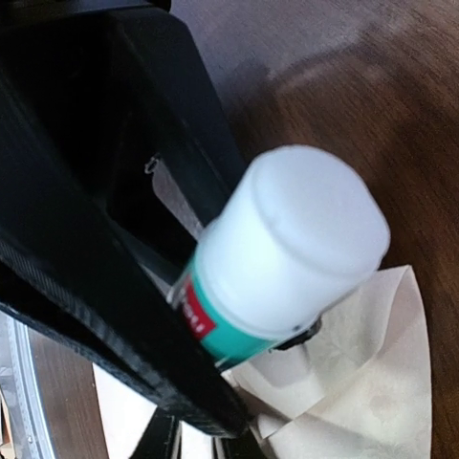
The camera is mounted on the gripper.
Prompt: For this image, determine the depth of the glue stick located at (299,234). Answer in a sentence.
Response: The distance from the camera to the glue stick located at (299,234) is 28 millimetres.

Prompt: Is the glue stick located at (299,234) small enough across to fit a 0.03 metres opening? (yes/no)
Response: yes

